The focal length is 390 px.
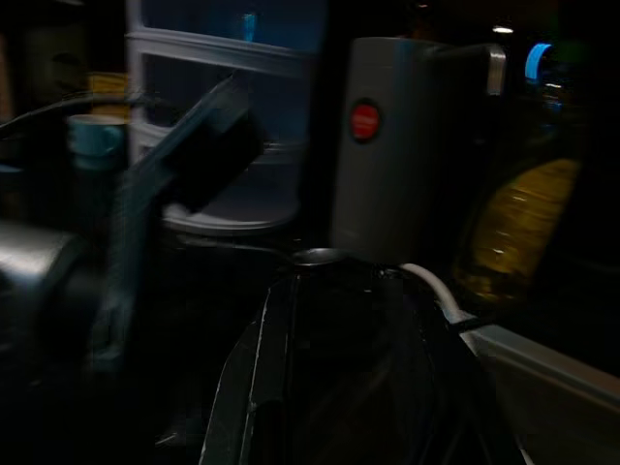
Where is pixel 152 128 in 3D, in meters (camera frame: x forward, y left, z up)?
(0.436, 0.179, 0.110)

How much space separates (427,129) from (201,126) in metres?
0.27

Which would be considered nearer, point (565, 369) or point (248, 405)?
point (248, 405)

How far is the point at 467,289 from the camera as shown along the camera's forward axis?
1.438 ft

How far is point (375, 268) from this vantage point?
44.4 centimetres

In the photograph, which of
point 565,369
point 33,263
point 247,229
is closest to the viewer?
point 33,263

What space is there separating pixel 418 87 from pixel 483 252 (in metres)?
0.19

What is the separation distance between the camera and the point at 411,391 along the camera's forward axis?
78 millimetres

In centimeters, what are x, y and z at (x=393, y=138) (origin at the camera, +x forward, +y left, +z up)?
(39.0, -8.2, 8.8)

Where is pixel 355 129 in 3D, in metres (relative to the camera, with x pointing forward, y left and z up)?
(0.409, -0.045, 0.102)

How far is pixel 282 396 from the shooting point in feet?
0.22

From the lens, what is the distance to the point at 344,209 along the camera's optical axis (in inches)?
17.58

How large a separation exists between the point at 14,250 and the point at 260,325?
165 millimetres

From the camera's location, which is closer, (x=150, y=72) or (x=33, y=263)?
(x=33, y=263)

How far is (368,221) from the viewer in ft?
1.41

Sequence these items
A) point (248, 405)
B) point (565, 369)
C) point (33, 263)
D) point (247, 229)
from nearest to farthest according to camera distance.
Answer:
point (248, 405) → point (33, 263) → point (565, 369) → point (247, 229)

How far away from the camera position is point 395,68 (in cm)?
37.2

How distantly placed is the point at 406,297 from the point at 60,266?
174mm

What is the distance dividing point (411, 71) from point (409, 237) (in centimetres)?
17.5

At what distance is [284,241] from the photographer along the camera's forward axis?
46.8cm

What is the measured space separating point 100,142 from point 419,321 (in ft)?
2.14

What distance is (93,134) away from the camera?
0.60 meters

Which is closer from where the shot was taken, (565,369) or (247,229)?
(565,369)
